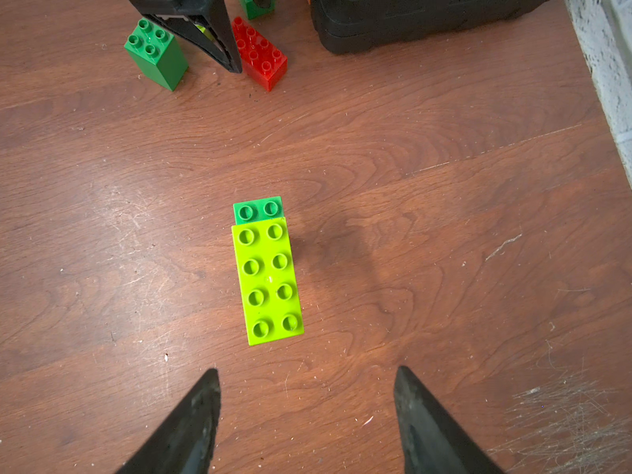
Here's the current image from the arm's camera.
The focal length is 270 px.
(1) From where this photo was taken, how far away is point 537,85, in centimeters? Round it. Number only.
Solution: 32
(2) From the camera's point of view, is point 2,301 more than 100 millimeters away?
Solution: yes
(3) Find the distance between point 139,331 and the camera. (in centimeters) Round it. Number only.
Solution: 24
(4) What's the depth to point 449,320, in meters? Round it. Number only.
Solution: 0.28
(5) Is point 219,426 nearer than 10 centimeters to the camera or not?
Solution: no
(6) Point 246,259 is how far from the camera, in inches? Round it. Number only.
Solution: 6
